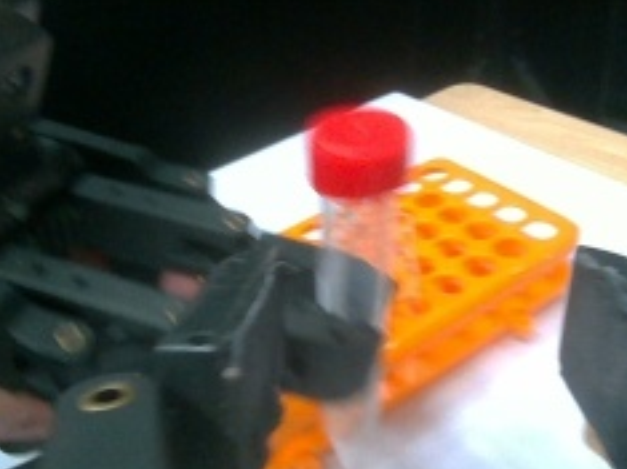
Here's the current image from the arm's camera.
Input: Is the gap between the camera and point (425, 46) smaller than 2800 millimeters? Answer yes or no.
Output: yes
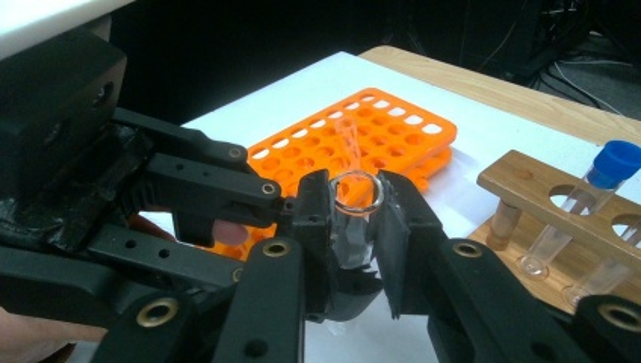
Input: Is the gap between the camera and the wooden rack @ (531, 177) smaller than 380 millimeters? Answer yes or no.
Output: yes
